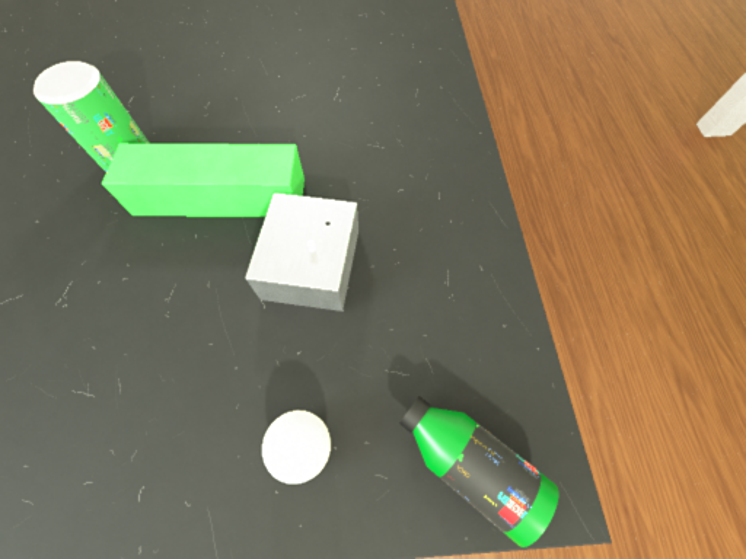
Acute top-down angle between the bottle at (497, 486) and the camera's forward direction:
51 degrees
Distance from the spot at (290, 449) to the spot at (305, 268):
162 mm
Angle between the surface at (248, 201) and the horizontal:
90 degrees
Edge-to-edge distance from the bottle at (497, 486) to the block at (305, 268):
120 mm
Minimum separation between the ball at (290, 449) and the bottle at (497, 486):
62 mm
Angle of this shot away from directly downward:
26 degrees
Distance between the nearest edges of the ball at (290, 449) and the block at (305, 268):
110 mm
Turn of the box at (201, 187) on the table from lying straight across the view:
1 degree
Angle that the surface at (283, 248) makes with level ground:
0 degrees
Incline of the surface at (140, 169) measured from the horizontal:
0 degrees
